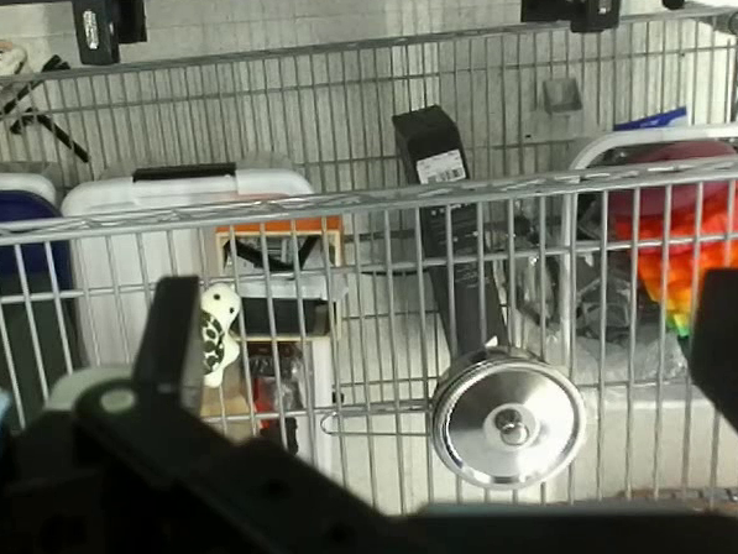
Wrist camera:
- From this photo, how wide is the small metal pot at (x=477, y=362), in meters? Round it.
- The small metal pot at (x=477, y=362) has a width of 0.11 m.
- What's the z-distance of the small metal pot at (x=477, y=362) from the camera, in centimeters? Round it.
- The range from the camera to the small metal pot at (x=477, y=362) is 61 cm.
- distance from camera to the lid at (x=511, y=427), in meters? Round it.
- From the lens, the lid at (x=511, y=427) is about 0.61 m away.
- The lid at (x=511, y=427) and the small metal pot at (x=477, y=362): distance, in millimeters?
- The distance from the lid at (x=511, y=427) to the small metal pot at (x=477, y=362) is 52 mm.
